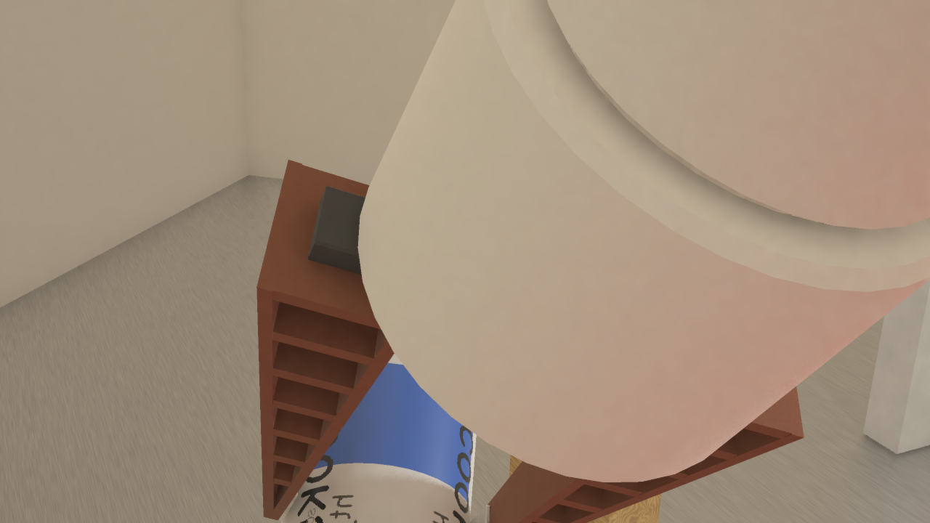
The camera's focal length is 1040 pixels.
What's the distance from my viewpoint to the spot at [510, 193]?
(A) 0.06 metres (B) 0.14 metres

B

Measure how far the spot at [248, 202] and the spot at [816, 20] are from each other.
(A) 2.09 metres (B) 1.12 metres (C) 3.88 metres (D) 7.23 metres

C

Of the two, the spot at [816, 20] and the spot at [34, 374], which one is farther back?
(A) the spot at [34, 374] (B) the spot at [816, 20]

A

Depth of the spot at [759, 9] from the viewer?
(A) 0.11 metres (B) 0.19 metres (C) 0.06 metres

A

